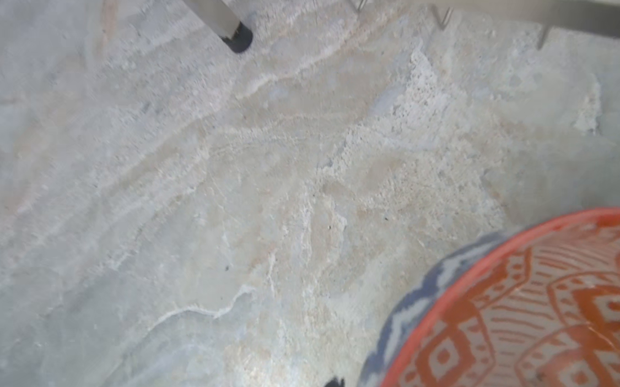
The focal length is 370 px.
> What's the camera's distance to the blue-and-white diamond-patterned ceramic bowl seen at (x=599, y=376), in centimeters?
Roughly 10.6cm.
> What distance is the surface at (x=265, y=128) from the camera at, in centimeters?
It's 21.3cm away.
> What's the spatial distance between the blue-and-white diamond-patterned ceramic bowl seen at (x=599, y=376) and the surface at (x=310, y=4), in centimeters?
Approximately 21.3cm.
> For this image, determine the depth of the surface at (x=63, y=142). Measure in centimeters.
28.6cm, roughly.
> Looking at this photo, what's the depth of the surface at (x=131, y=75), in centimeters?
The depth is 27.0cm.
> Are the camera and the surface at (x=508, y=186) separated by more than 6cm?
yes
